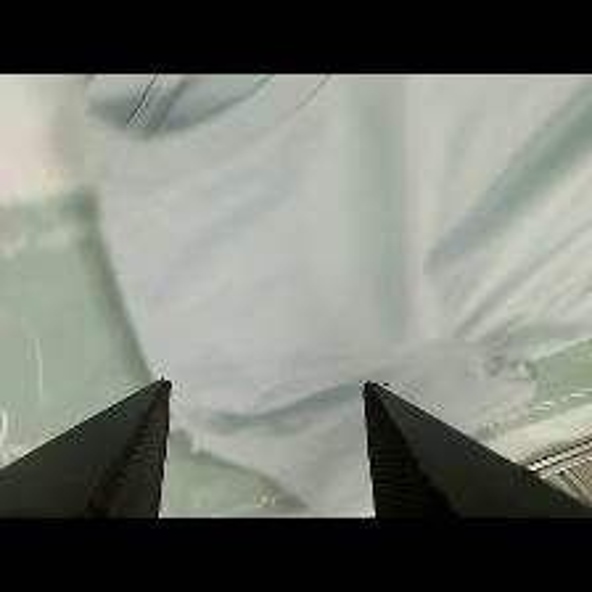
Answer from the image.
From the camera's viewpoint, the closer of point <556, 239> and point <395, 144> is point <395, 144>.
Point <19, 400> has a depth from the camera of 29 centimeters.
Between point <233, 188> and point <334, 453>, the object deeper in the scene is point <334, 453>.
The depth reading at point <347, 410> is 40 centimeters.
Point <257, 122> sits 26 centimeters from the camera.
